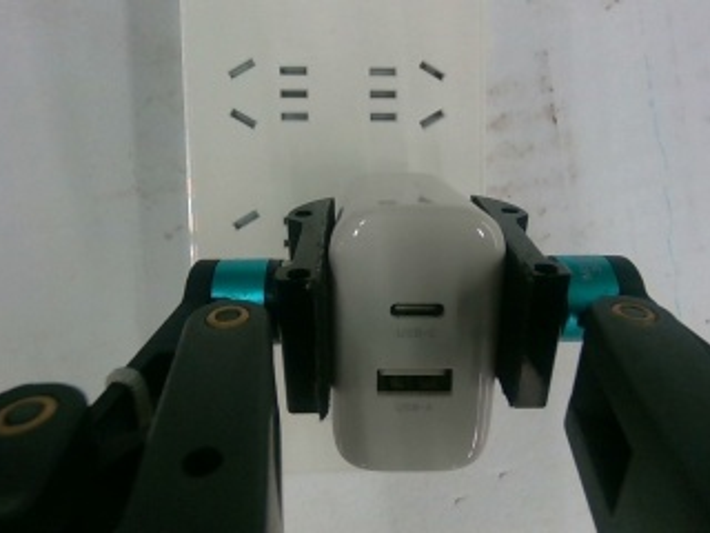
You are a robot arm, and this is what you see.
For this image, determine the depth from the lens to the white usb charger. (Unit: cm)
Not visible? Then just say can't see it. 9.4 centimetres
